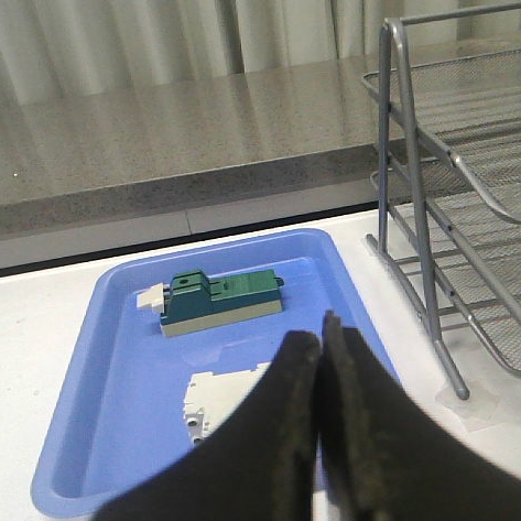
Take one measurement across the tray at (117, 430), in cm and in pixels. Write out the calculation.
Actual size ≈ 28.3 cm
Edge pixels: (55, 410), (351, 280)
Size in the image = √((351 − 55)² + (410 − 280)²) = 323 px
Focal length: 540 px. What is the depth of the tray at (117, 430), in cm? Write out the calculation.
Distance from the camera = focal length × actual size ÷ size in the image = 540 × 28.3 ÷ 323 = 47.3 cm
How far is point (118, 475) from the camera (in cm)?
40.3
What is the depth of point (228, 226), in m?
0.728
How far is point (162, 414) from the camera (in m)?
0.452
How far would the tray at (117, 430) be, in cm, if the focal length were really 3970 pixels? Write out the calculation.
Distance from the camera = focal length × actual size ÷ size in the image = 3970 × 28.3 ÷ 323 = 347.8 cm
